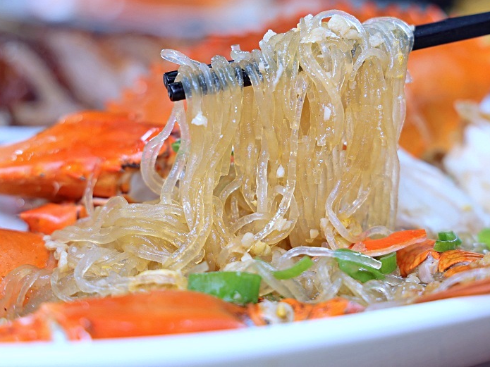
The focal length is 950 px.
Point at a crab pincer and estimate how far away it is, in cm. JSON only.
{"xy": [48, 160], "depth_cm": 29.7}
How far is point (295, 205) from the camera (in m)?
0.271
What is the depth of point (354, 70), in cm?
27.2
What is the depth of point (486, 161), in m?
0.358
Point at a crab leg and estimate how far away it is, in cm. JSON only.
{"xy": [143, 315], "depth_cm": 22.5}
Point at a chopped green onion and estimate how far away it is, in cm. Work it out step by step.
Position in the image: (227, 285)
Edge pixels: (187, 280), (258, 289)
Span in the image = sqrt((258 - 187)**2 + (289 - 280)**2) = 72 px
Real span ~ 1.8 cm
Distance = focal length * real span / span in the image = 950 * 1.8 / 72 = 23.8 cm
